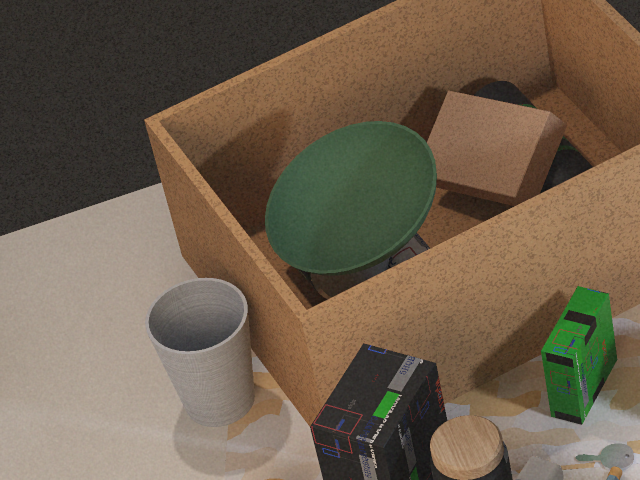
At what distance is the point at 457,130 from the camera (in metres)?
2.501

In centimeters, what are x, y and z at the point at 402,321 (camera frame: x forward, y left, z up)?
(228.5, -6.7, -6.7)

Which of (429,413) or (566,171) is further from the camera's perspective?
(566,171)

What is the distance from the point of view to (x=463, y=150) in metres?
2.488

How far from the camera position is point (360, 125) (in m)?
2.392

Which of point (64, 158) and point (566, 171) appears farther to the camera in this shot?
point (64, 158)

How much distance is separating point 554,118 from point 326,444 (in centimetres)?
44.3

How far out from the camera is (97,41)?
405.9 cm

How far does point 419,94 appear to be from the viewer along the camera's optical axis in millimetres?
2560

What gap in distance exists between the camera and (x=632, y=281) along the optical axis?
2394 mm

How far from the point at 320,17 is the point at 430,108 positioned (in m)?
1.457

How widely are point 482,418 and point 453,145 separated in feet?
1.355

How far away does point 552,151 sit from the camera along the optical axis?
8.081 ft

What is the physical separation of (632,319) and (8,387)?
0.551 meters

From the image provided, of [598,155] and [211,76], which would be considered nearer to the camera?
[598,155]

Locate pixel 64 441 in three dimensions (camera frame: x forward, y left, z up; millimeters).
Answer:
(2412, 220, -174)

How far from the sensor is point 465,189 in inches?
97.93
